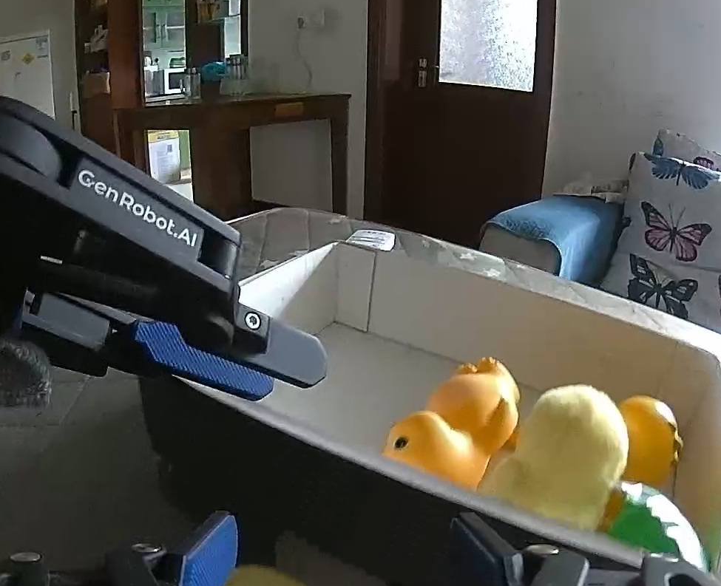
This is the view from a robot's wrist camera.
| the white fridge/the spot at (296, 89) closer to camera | the spot at (296, 89) |
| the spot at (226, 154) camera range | 287 cm |
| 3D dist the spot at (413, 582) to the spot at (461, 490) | 6 cm |
